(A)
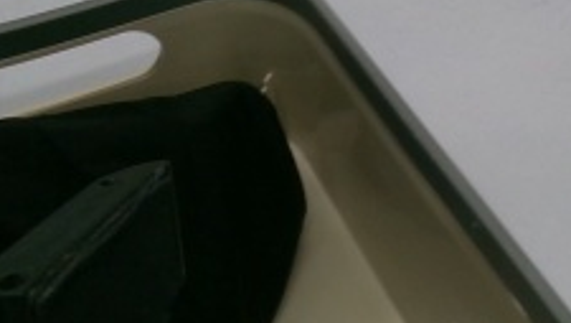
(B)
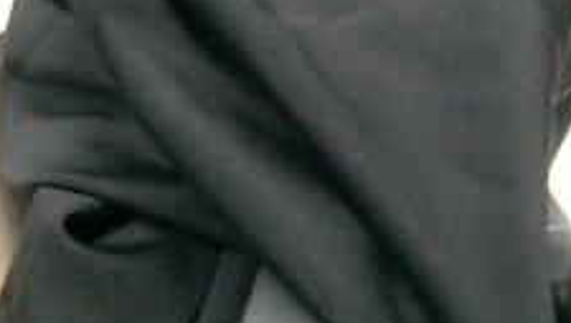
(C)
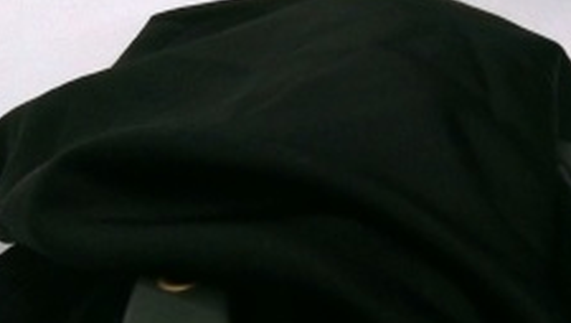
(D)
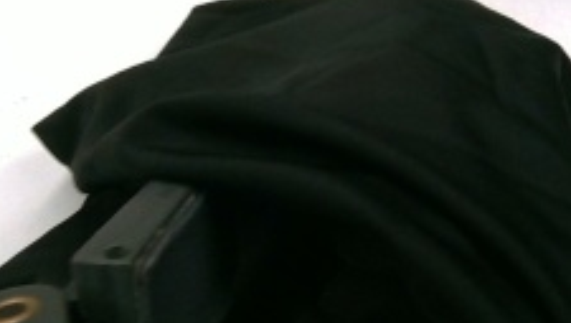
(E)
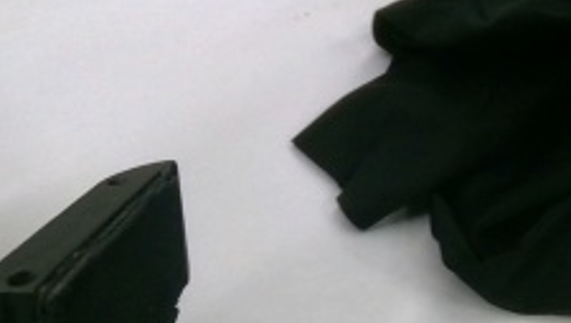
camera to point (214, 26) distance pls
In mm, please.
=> 297mm.
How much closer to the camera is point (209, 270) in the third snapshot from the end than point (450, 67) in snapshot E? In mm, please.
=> 141mm.
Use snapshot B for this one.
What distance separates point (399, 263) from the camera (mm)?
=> 70mm.
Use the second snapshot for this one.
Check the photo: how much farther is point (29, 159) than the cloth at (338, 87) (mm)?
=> 30mm.
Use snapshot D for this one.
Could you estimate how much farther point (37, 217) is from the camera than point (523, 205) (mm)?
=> 107mm.
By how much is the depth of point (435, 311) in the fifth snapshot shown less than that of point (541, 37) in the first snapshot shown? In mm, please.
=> 108mm.
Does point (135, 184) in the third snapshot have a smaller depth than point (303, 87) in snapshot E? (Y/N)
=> Y.
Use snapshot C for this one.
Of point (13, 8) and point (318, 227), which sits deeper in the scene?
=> Point (13, 8).
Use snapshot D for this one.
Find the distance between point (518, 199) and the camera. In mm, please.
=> 91mm.
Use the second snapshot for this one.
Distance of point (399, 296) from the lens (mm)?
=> 70mm.
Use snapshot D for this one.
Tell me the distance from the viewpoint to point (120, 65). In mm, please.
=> 234mm.
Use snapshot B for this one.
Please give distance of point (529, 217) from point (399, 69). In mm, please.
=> 27mm.
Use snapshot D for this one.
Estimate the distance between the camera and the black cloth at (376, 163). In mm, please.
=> 88mm.
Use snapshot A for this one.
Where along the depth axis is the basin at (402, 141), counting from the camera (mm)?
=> 166mm.
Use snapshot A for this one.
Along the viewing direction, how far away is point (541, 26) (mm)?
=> 314mm.
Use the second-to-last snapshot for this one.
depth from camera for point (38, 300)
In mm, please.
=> 69mm.
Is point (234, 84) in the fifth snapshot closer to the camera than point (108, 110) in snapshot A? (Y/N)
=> N.
